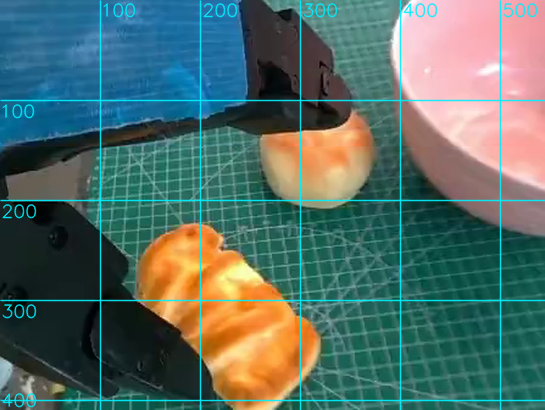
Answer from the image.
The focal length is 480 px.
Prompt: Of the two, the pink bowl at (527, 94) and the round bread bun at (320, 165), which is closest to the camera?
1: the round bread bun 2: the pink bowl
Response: 1: the round bread bun

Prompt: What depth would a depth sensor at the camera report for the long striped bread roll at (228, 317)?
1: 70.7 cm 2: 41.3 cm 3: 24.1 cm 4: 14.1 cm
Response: 3: 24.1 cm

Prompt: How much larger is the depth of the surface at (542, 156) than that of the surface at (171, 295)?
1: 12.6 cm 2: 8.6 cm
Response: 2: 8.6 cm

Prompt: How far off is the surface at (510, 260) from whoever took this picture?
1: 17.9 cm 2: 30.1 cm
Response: 2: 30.1 cm

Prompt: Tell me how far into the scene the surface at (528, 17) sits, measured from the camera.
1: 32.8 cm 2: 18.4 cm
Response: 1: 32.8 cm

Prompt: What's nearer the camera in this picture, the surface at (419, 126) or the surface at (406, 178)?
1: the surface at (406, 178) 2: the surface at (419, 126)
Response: 2: the surface at (419, 126)

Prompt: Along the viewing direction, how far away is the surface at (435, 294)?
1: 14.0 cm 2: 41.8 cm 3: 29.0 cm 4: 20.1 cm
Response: 3: 29.0 cm

